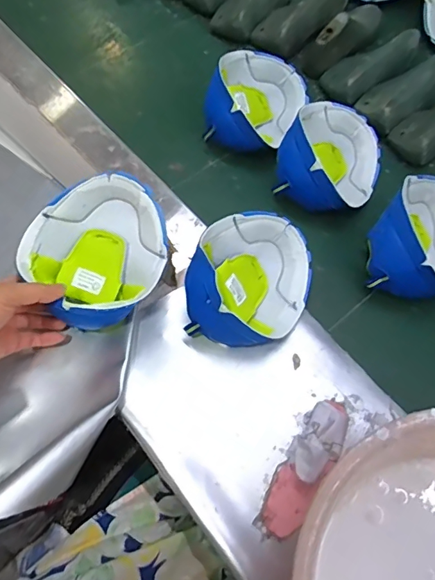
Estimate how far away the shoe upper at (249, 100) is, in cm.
70.9
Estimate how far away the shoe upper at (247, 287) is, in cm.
54.7
